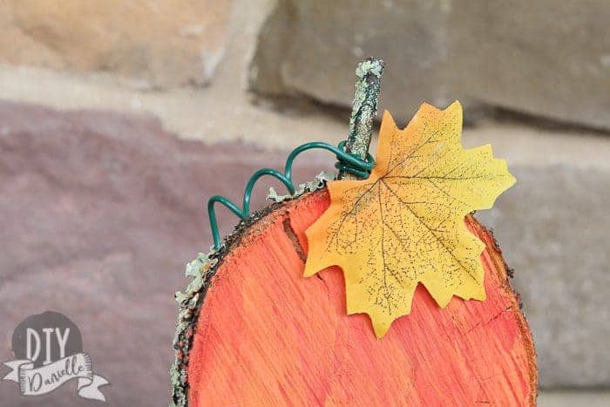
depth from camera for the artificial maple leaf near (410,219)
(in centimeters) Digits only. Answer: 31
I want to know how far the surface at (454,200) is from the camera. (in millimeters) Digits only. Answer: 311
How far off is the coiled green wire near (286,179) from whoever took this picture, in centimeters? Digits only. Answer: 31
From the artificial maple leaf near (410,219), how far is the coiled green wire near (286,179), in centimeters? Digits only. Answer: 4
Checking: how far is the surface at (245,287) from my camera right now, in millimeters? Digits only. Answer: 293
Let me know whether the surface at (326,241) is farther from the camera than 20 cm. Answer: Yes.
